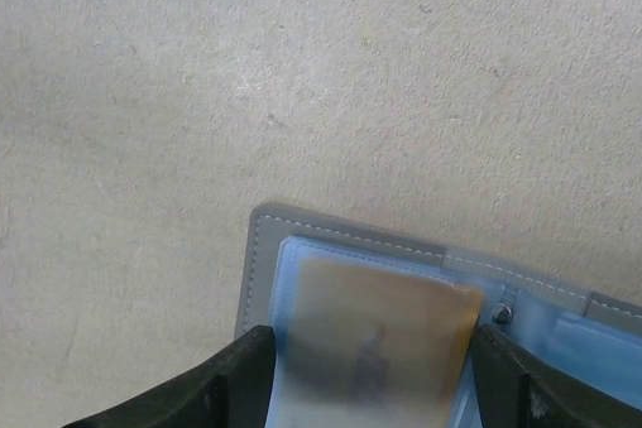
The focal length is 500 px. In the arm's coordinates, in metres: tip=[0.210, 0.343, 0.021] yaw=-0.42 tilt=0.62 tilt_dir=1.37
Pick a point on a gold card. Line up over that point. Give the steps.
Gold card: pixel (378, 337)
Going straight down, the gripper lands at: (374, 335)
Offset right in the picture ≈ 0.000 m
Offset up in the picture ≈ -0.001 m
Picture right, in the arm's axes = (cos(yaw), sin(yaw)) = (cos(-0.42), sin(-0.42)) = (0.913, -0.408)
Picture up, in the arm's axes = (-sin(yaw), cos(yaw)) = (0.408, 0.913)
Move = offset right × picture right + offset up × picture up = 0.000 × (0.913, -0.408) + (-0.001) × (0.408, 0.913) = (0.000, -0.001) m
Target = tip + move = (0.210, 0.343) + (0.000, -0.001) = (0.210, 0.342) m
Length of the move = √(0.000² + (-0.001)²) = 0.001 m
Lined up already (within 0.02 m)? 0.001 < 0.02, so yes
